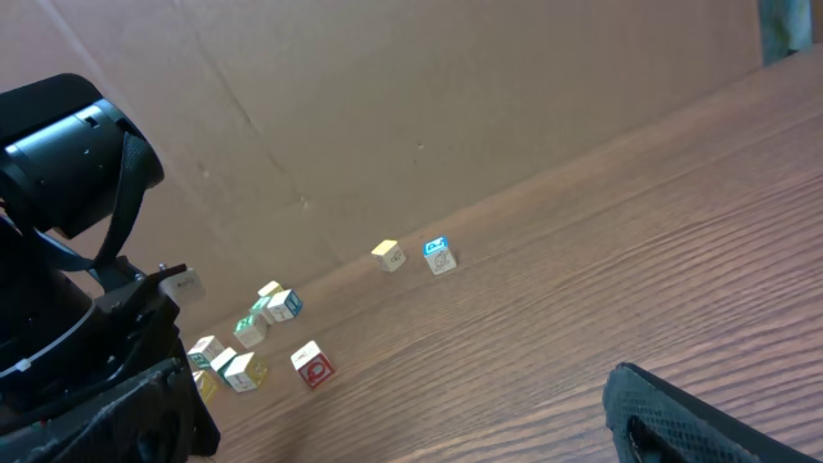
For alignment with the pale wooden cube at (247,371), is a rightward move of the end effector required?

No.

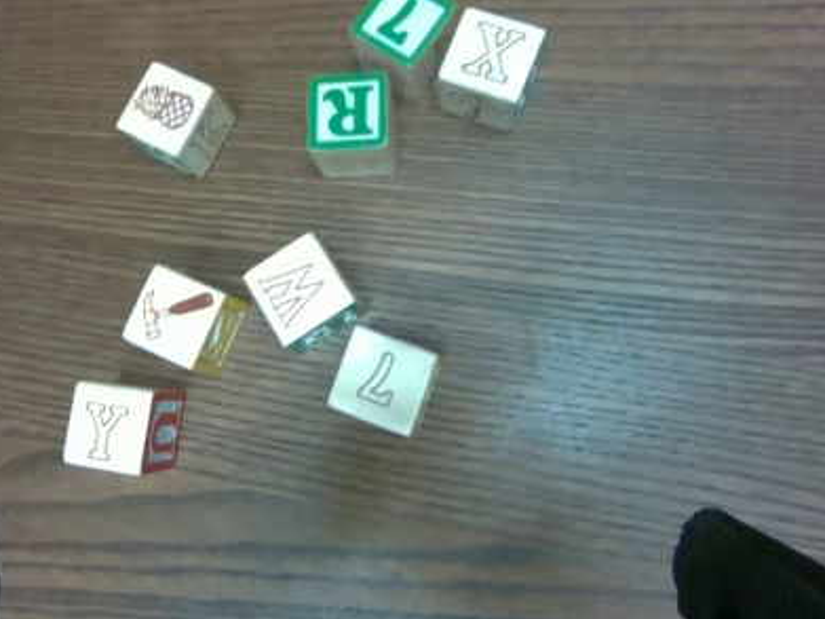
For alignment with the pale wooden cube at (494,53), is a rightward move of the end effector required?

Yes.

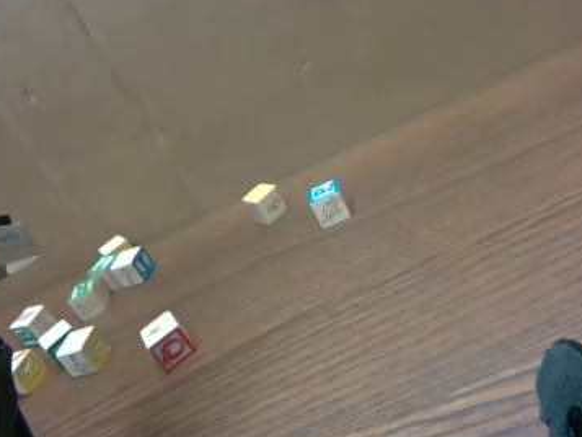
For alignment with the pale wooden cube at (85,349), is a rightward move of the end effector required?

No.

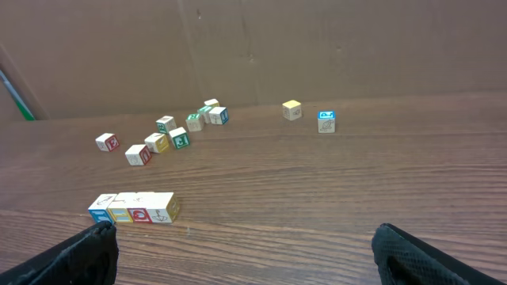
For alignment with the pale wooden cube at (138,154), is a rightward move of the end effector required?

No.

